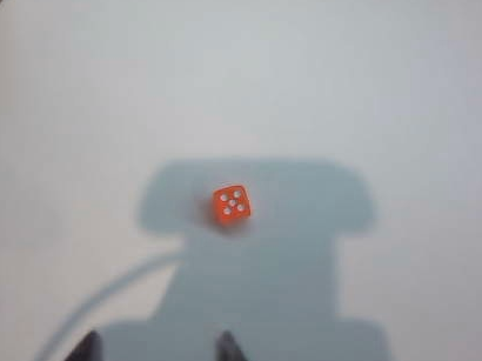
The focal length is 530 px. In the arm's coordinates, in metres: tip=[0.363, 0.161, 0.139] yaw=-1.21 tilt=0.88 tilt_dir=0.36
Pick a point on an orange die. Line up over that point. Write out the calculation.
Orange die: pixel (231, 200)
Going straight down, the gripper lands at: (185, 319)
Gap right in the picture: about 0.016 m
Gap up in the picture: about 0.041 m
Picture right, in the arm's axes = (cos(yaw), sin(yaw)) = (cos(-1.21), sin(-1.21)) = (0.353, -0.936)
Picture up, in the arm's axes = (-sin(yaw), cos(yaw)) = (0.936, 0.353)
Move = gap right * picture right + gap up * picture up = 0.016 * (0.353, -0.936) + 0.041 * (0.936, 0.353) = (0.044, -0.001) m
New position = tip + move = (0.363, 0.161) + (0.044, -0.001) = (0.407, 0.160) m
Length of the move = sqrt(0.044^2 + (-0.001)^2) = 0.044 m
Already lined up (within 0.02 m)? 0.044 >= 0.02, so no
